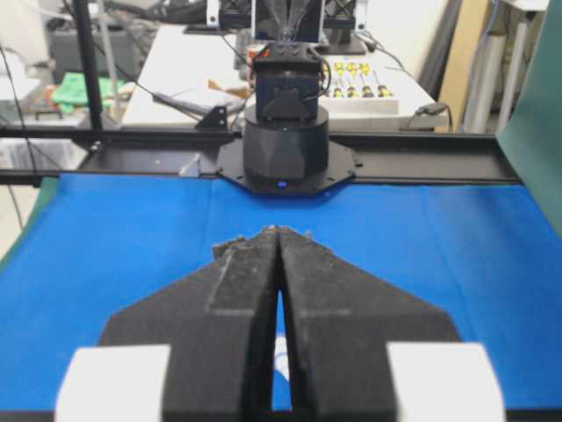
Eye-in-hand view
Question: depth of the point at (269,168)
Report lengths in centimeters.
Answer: ~73.3 centimeters

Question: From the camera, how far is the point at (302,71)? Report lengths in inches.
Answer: ~26.9 inches

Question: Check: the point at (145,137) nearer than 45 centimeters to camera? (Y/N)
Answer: N

